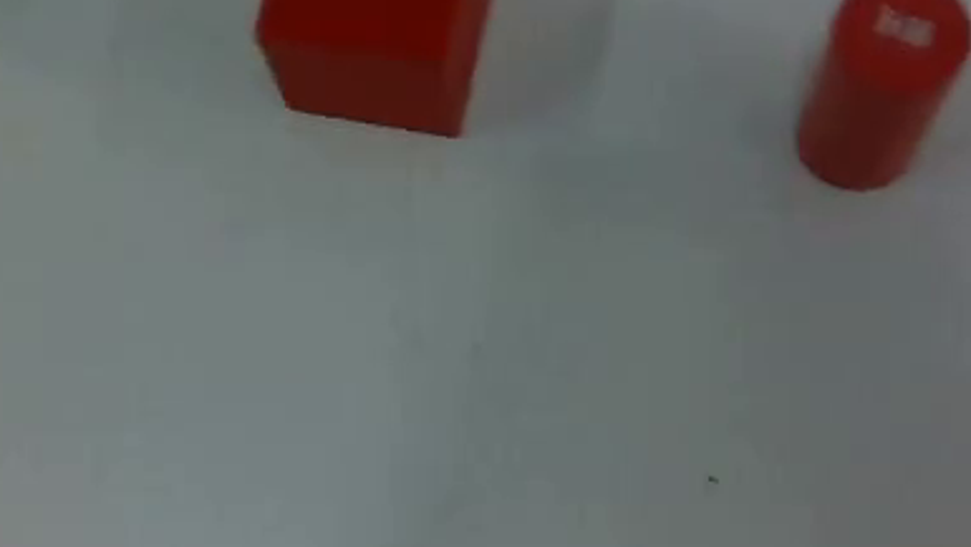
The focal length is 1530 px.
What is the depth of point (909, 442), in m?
0.371
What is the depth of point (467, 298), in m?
0.399
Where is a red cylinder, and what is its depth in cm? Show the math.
Location: (886, 79)
Endpoints: (822, 51), (939, 110)
Apparent size = sqrt((939 - 822)^2 + (110 - 51)^2) = 131 px
Actual size: about 2.9 cm
Depth = focal length * actual size / apparent size = 1530 * 2.9 / 131 = 33.9 cm
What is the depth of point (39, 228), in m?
0.425
